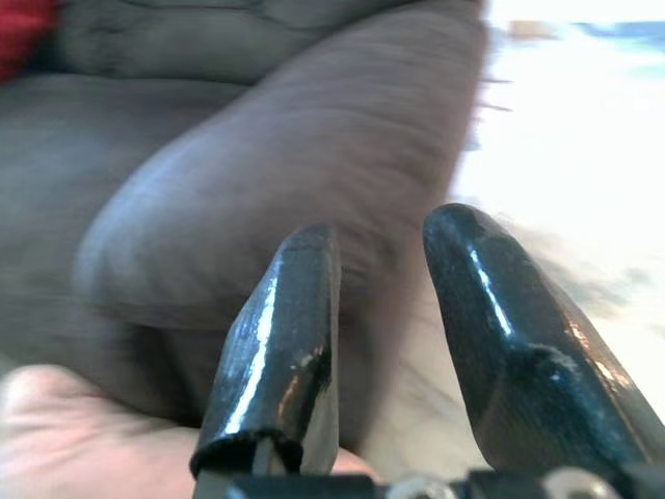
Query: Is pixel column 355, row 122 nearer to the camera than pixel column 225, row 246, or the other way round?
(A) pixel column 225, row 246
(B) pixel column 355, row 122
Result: A
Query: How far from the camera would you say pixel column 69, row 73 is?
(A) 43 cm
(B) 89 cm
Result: B
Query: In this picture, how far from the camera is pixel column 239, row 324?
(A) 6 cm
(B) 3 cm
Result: A
